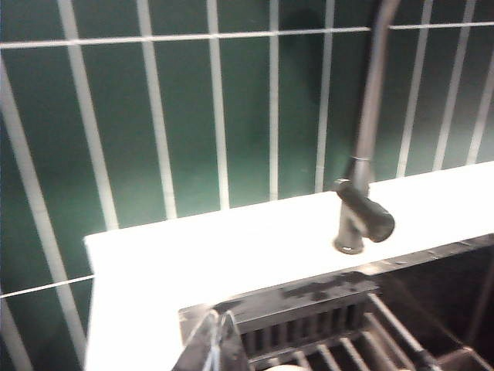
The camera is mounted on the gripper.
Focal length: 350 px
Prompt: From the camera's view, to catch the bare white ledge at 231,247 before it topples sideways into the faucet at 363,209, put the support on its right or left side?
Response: right

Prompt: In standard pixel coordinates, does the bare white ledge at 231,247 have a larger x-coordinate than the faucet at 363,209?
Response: no

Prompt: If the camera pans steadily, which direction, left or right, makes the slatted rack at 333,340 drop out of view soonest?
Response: left

